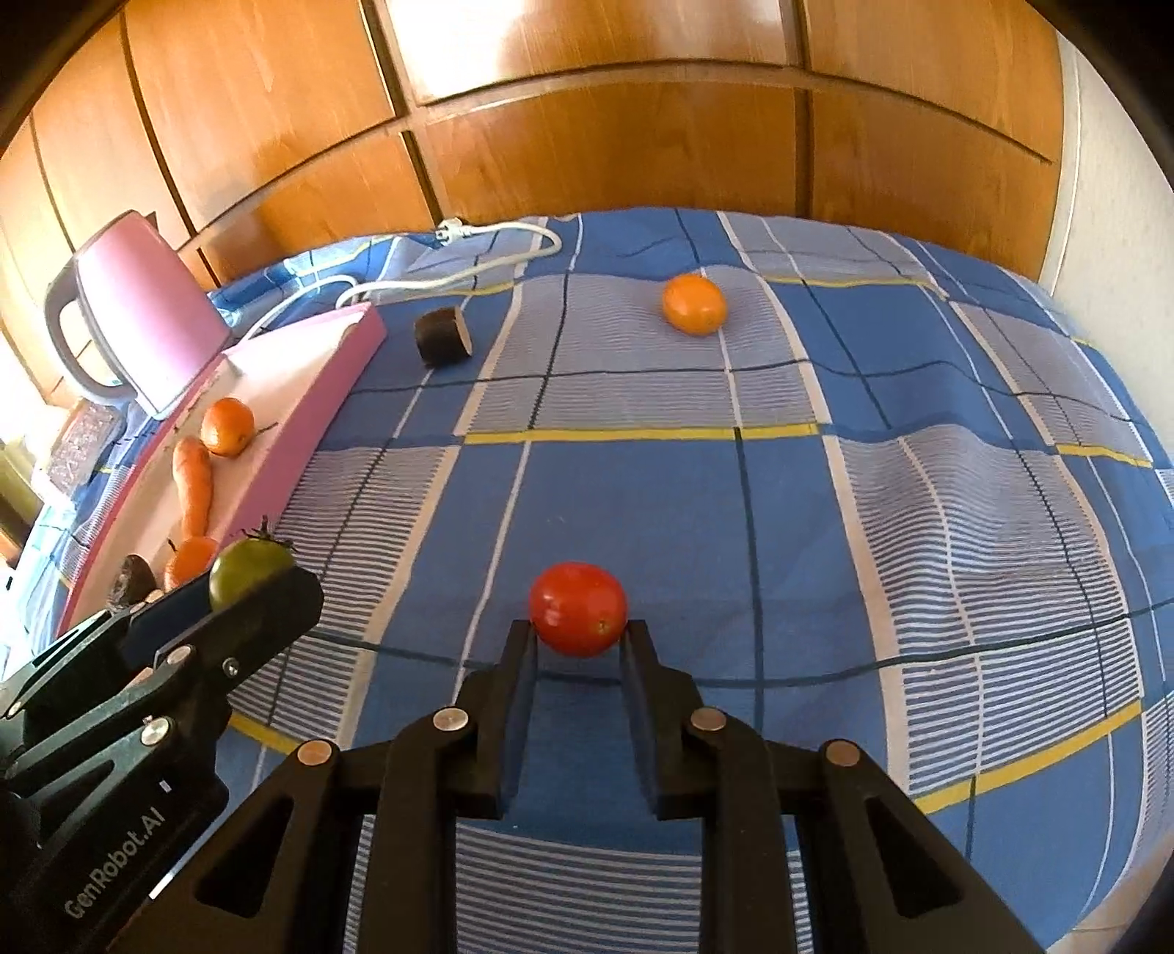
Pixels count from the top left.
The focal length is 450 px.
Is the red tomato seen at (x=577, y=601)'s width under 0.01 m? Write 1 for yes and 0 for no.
0

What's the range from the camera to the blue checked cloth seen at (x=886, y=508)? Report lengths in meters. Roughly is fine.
0.14

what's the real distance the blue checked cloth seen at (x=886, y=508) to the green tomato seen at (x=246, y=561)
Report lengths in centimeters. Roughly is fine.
22

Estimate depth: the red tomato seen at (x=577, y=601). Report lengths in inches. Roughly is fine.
4

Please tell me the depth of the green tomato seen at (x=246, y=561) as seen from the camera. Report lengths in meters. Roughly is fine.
0.10

